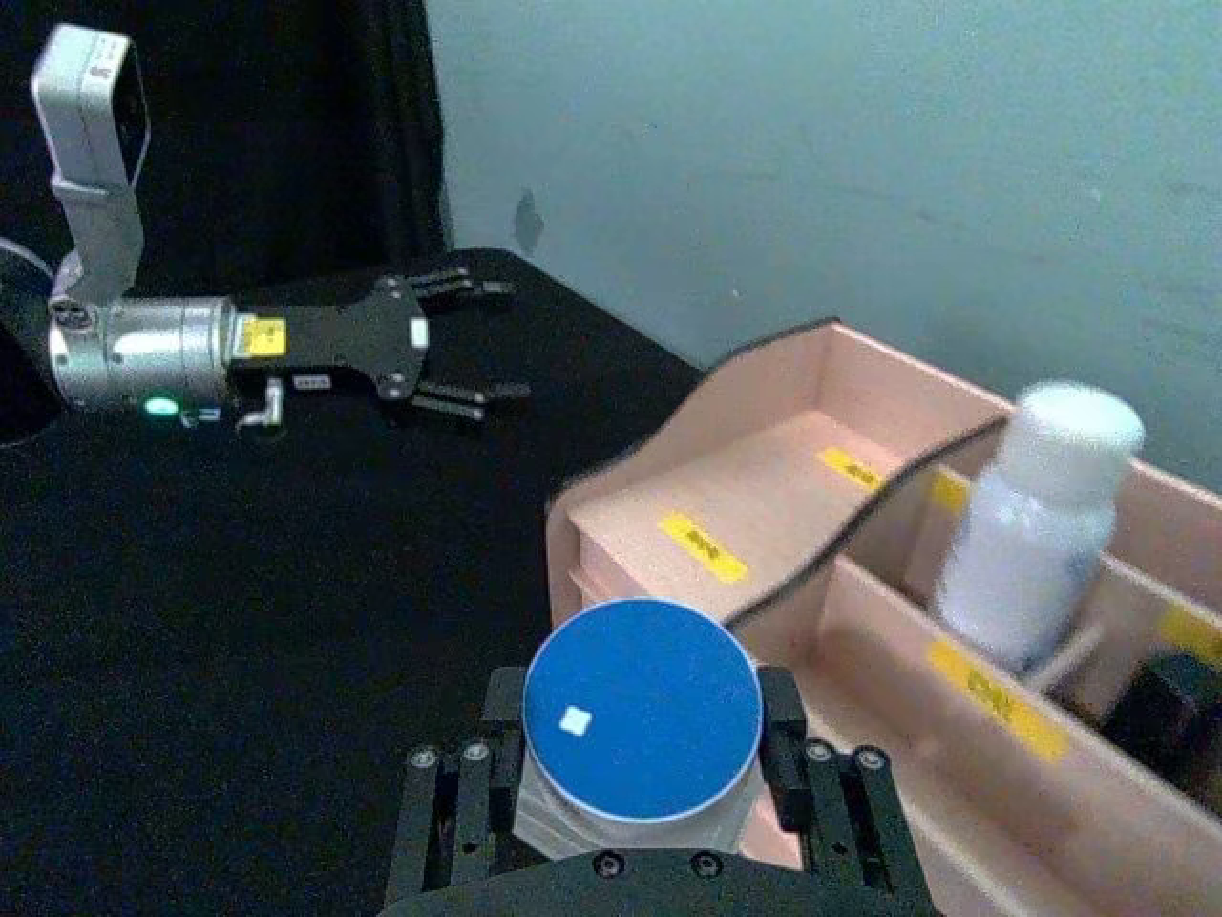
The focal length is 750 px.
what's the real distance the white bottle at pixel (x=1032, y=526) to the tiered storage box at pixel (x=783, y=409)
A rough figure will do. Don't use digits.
nineteen centimetres
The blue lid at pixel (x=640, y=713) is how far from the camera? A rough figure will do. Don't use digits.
fifteen centimetres
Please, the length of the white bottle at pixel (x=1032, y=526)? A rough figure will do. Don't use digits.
ten centimetres
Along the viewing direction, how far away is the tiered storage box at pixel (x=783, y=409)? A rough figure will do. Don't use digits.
forty-two centimetres
